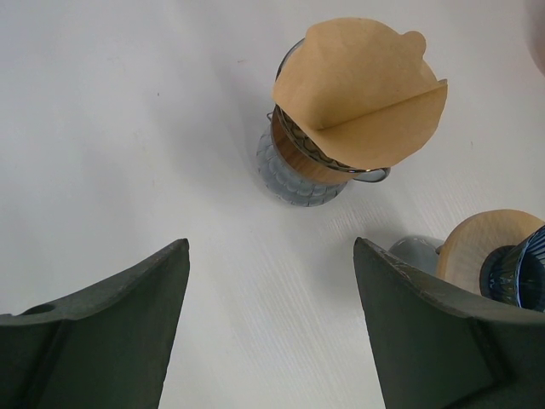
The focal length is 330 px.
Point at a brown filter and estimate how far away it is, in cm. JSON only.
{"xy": [358, 87], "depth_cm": 25.3}
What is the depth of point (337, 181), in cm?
29.1
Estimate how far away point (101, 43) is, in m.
0.38
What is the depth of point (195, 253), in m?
0.36
